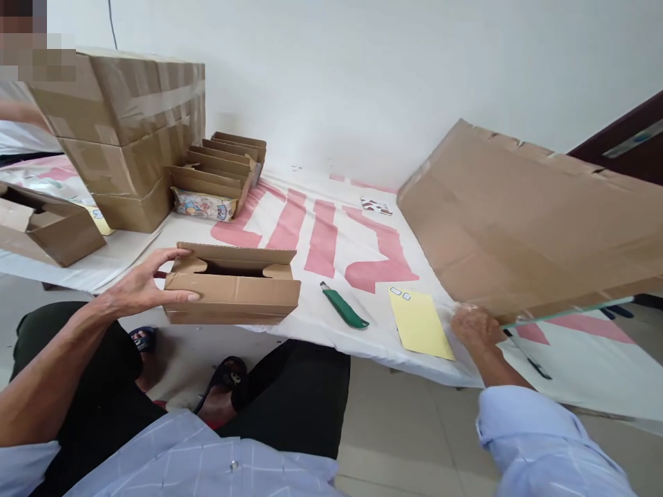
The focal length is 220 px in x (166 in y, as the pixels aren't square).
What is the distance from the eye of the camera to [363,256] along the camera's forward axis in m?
0.729

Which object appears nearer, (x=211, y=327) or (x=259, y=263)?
(x=259, y=263)

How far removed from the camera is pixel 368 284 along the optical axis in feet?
2.117

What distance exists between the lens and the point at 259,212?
72.7cm

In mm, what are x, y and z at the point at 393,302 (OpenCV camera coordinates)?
(151, 186, 632)

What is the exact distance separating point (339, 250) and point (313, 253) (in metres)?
0.093

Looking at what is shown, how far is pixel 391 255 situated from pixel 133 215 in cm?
76.2

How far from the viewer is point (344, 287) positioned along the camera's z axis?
0.599 metres

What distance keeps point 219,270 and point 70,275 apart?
0.338 m

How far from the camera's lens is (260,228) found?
2.158 feet

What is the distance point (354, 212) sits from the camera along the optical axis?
3.098ft

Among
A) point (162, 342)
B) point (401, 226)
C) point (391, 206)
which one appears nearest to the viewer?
point (162, 342)

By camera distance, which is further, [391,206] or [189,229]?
[391,206]

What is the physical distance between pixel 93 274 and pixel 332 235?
66.6 centimetres

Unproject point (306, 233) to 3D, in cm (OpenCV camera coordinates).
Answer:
(-8.4, -6.3, 72.2)

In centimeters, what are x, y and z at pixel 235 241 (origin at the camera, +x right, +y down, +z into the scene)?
(-27.0, -2.8, 57.8)

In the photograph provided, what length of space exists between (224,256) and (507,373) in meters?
0.527

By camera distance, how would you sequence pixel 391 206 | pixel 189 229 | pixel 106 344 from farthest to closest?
1. pixel 391 206
2. pixel 189 229
3. pixel 106 344

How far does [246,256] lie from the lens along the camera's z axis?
1.169 ft

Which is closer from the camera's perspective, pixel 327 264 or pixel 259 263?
pixel 259 263

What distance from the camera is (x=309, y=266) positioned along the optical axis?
2.029 ft

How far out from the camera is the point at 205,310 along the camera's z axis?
0.958 ft

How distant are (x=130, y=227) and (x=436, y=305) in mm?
853
